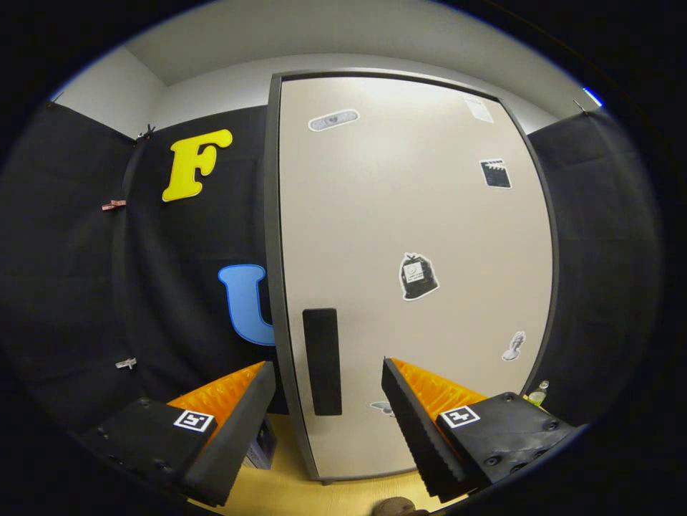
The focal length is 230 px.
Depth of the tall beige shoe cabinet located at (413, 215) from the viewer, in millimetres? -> 226 millimetres
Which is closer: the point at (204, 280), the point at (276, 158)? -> the point at (276, 158)
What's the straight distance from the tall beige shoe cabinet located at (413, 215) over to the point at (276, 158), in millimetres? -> 159 millimetres
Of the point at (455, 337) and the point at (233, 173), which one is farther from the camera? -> the point at (233, 173)
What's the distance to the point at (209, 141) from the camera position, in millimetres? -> 625 millimetres
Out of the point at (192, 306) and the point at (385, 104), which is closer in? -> the point at (385, 104)
